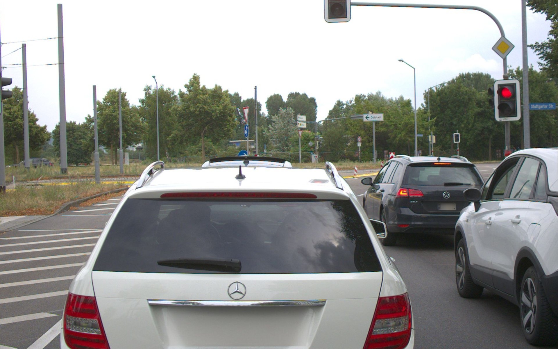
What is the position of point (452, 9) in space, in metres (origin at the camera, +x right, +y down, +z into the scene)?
(4.25, -3.88, 24.12)

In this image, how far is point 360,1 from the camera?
24062 millimetres

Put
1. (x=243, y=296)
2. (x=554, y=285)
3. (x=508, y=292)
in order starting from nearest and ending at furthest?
(x=243, y=296) < (x=554, y=285) < (x=508, y=292)

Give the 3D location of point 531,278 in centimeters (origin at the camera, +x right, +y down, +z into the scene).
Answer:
(207, 87, 811)

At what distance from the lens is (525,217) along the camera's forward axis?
8.43m

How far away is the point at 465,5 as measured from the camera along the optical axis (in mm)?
24095

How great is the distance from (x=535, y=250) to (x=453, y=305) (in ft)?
7.67

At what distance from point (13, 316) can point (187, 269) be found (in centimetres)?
523

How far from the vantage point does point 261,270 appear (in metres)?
4.35

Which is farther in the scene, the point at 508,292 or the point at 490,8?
the point at 490,8

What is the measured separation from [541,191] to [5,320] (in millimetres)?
4862

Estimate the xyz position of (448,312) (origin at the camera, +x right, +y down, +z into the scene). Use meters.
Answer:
(1.66, 1.36, 9.64)

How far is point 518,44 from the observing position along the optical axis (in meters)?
23.9

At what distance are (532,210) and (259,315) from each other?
178 inches

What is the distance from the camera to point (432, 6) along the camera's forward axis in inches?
952

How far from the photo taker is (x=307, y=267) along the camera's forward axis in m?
4.36

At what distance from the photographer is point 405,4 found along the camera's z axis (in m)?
24.3

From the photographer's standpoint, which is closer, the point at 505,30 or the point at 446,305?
the point at 446,305

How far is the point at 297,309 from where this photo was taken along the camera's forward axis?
430 cm

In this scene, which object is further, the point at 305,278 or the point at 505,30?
the point at 505,30

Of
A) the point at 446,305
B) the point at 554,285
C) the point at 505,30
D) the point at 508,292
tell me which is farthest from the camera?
the point at 505,30

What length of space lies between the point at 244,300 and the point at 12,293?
707 cm

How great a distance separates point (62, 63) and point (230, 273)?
4765 centimetres
